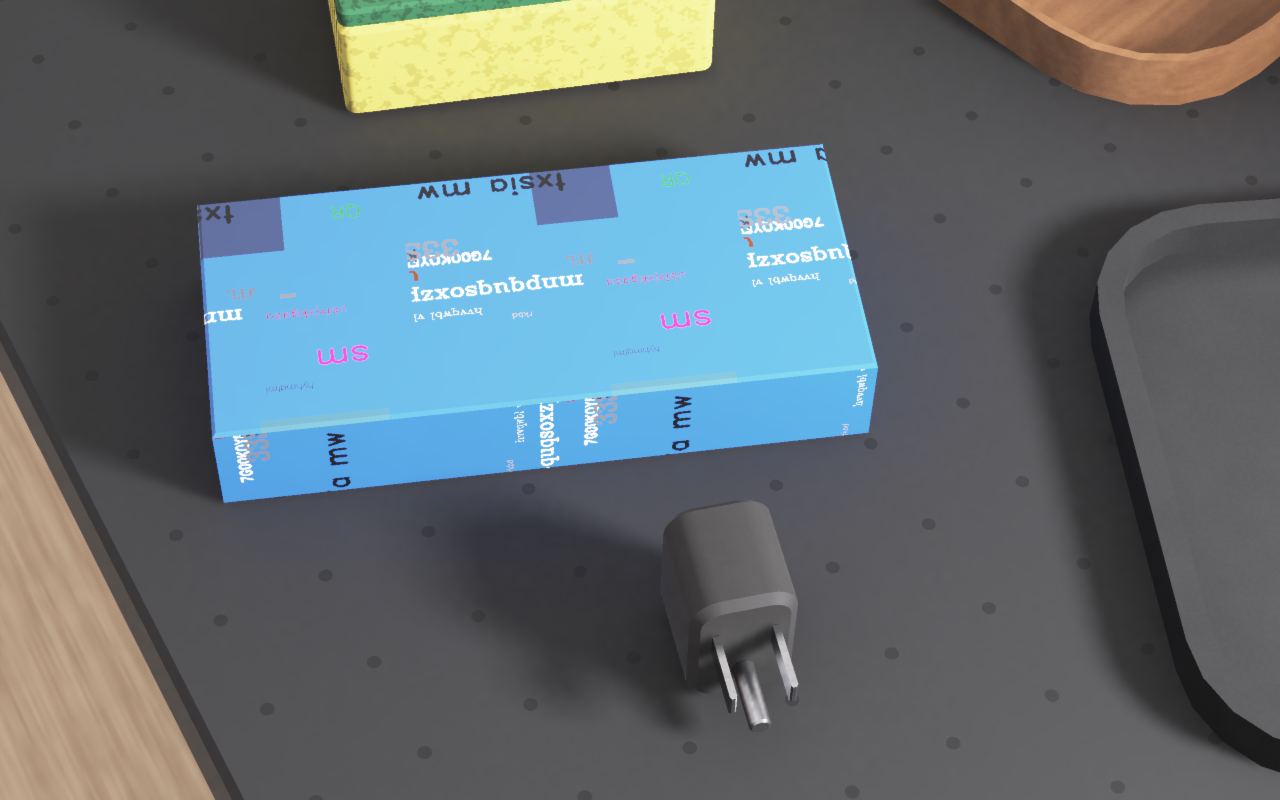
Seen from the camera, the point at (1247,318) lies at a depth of 640 millimeters.
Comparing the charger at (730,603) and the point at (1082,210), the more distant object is the point at (1082,210).
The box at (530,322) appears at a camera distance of 607 millimeters.
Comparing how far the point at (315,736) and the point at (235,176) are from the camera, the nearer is the point at (315,736).
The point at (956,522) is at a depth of 608 millimeters.
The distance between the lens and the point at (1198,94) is 683 millimeters.
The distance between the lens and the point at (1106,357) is 625 millimeters.
